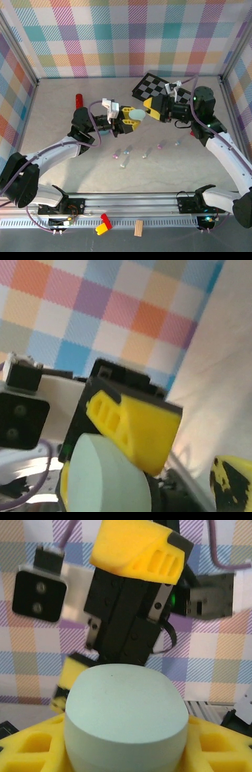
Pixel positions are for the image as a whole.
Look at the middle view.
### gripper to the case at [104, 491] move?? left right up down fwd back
0.4 centimetres to the right, 1.4 centimetres down, 0.2 centimetres forward.

